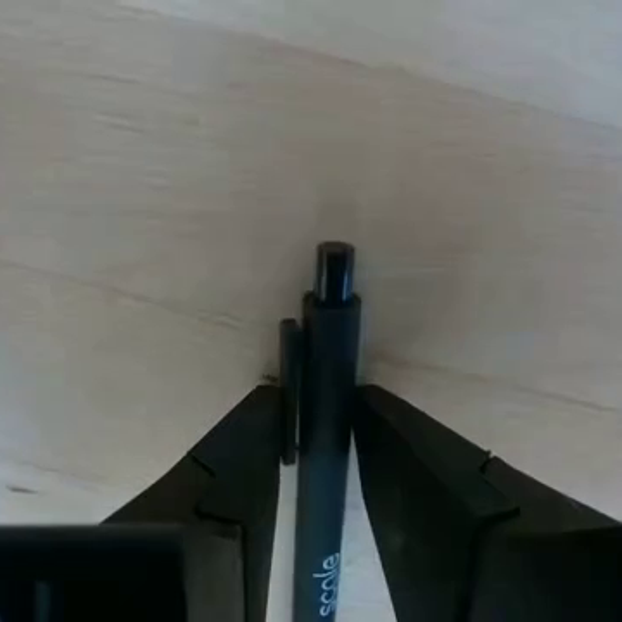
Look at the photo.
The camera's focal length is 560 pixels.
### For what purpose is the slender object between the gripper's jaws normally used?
Writing

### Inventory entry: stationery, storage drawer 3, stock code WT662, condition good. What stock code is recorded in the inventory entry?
The recorded stock code is WT662.

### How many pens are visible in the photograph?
One

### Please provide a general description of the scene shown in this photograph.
A dark pen with a clip and pale lettering on its barrel is positioned between the black jaws of a gripper. Behind it is a light-coloured surface with a wood-like grain.

